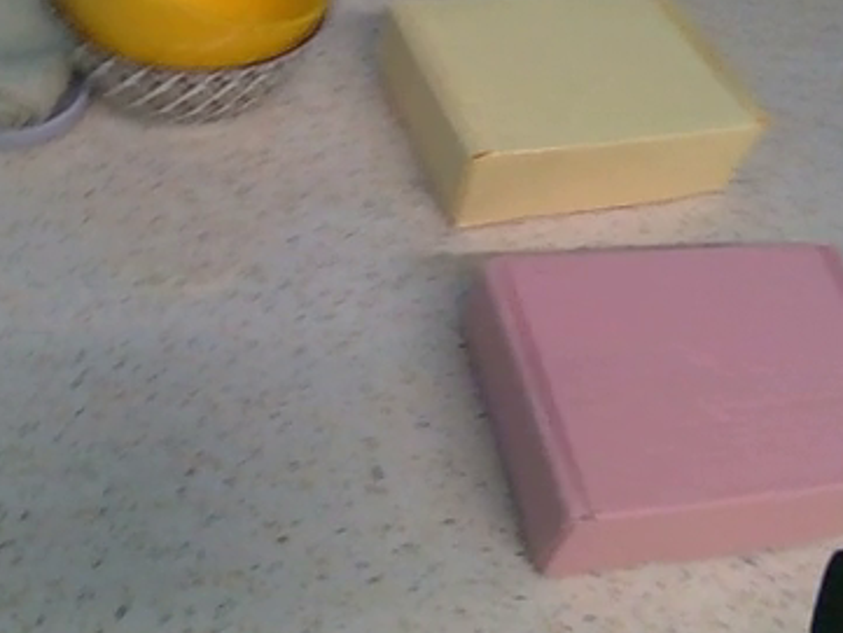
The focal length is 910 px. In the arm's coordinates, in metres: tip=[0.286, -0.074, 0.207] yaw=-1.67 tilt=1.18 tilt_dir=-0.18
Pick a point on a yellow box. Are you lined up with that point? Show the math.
Yellow box: at (547, 103)
Going straight down, the gripper lands: below the image
Offset right in the image ≈ 0.102 m
Offset up in the image ≈ 0.269 m
Image right, in the arm's axes = (cos(yaw), sin(yaw)) = (cos(-1.67), sin(-1.67)) = (-0.099, -0.995)
Image up, in the arm's axes = (-sin(yaw), cos(yaw)) = (0.995, -0.099)
Move = offset right · image right + offset up · image up = 0.102 · (-0.099, -0.995) + 0.269 · (0.995, -0.099) = (0.258, -0.128) m
Goal = tip + move = (0.286, -0.074) + (0.258, -0.128) = (0.544, -0.202) m
Length of the move = √(0.258² + (-0.128)²) = 0.288 m
Lined up (within 0.02 m)? 0.288 ≥ 0.02, so no
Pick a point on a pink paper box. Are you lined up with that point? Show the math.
Pink paper box: at (699, 400)
Going straight down, the gripper lands: below the image
Offset right in the image ≈ 0.141 m
Offset up in the image ≈ 0.130 m
Image right, in the arm's axes = (cos(yaw), sin(yaw)) = (cos(-1.67), sin(-1.67)) = (-0.099, -0.995)
Image up, in the arm's axes = (-sin(yaw), cos(yaw)) = (0.995, -0.099)
Move = offset right · image right + offset up · image up = 0.141 · (-0.099, -0.995) + 0.130 · (0.995, -0.099) = (0.115, -0.153) m
Goal = tip + move = (0.286, -0.074) + (0.115, -0.153) = (0.401, -0.227) m
Length of the move = √(0.115² + (-0.153)²) = 0.191 m
Lined up (within 0.02 m)? 0.191 ≥ 0.02, so no
